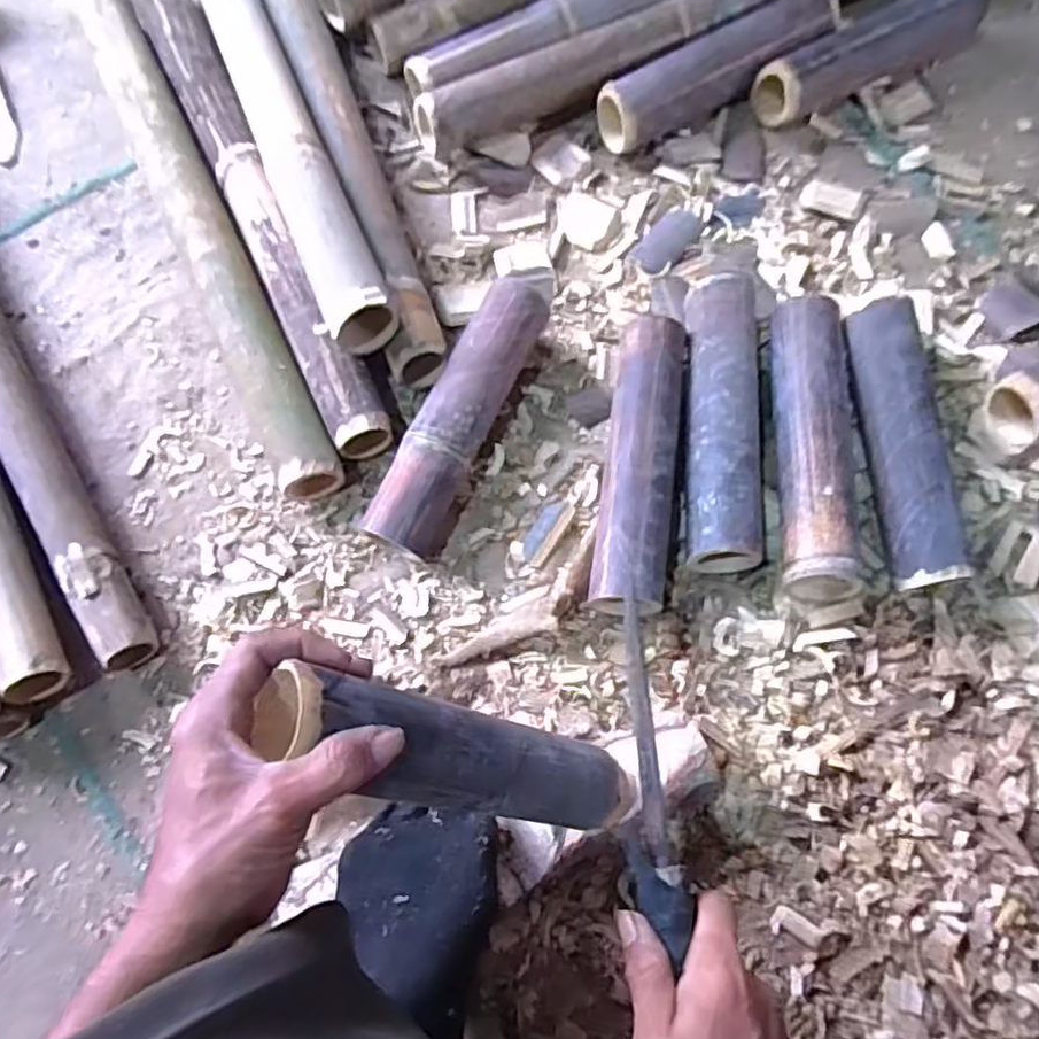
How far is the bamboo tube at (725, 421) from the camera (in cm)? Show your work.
Edge pixels: (727, 271), (725, 574)
Real span ~ 26.4 cm
Apparent span = sqrt((727 - 725)**2 + (574 - 271)**2) = 303 px
Focal length ~ 740 px
Depth = focal length * real span / apparent span = 740 * 26.4 / 303 = 64.5 cm
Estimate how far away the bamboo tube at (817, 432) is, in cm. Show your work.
Edge pixels: (805, 296), (825, 607)
Real span ~ 26.6 cm
Apparent span = sqrt((825 - 805)**2 + (607 - 296)**2) = 312 px
Depth = focal length * real span / apparent span = 740 * 26.6 / 312 = 63.1 cm
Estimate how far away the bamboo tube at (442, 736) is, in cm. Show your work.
Edge pixels: (253, 703), (630, 813)
Real span ~ 23.3 cm
Apparent span = sqrt((630 - 253)**2 + (813 - 703)**2) = 393 px
Depth = focal length * real span / apparent span = 740 * 23.3 / 393 = 43.9 cm
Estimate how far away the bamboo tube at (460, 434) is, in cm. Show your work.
Edge pixels: (530, 281), (394, 548)
Real span ~ 26.5 cm
Apparent span = sqrt((530 - 394)**2 + (548 - 281)**2) = 300 px
Depth = focal length * real span / apparent span = 740 * 26.5 / 300 = 65.4 cm
